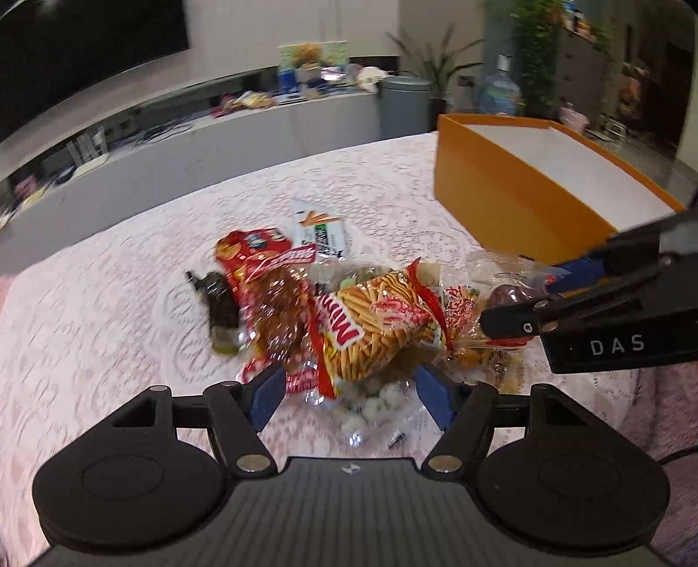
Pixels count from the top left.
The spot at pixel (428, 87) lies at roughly 4 ft from the camera.
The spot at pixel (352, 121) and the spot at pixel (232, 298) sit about 5 ft from each other.
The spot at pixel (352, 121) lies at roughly 5 ft from the camera.
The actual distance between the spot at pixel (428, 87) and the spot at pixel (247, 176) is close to 4 ft.
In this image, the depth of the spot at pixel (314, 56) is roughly 4 ft.
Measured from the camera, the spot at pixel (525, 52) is 6 ft away.
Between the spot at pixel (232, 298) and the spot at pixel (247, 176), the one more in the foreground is the spot at pixel (232, 298).
